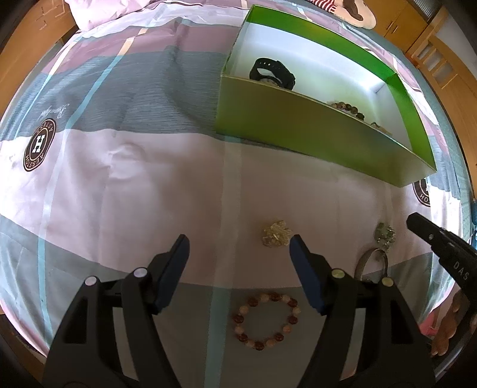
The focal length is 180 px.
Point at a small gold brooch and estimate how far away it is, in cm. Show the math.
Position in the image: (275, 234)
Opposite edges: (263, 233), (292, 233)
Span in pixels = 292 − 263 = 29 px
Real span ≈ 2.4 cm
Distance from the camera = focal length × real span / span in pixels = 180 × 2.4 / 29 = 14.9 cm
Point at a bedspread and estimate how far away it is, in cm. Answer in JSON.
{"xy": [143, 191], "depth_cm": 14.0}
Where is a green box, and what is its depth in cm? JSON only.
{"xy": [313, 143], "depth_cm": 15.4}
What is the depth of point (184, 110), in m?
0.166
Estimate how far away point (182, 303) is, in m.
0.121
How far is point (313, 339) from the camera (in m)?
0.123
